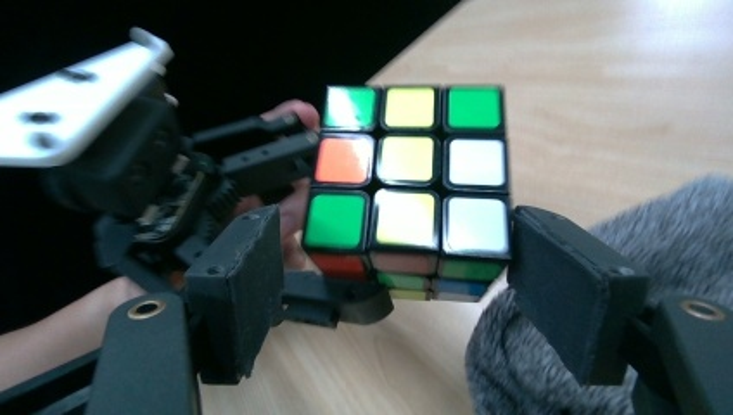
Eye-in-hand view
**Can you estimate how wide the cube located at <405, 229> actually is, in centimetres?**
5.0 centimetres.

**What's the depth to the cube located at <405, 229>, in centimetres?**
9.1 centimetres.

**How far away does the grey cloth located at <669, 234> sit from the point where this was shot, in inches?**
6.1 inches.

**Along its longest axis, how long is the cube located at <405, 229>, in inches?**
2.9 inches.

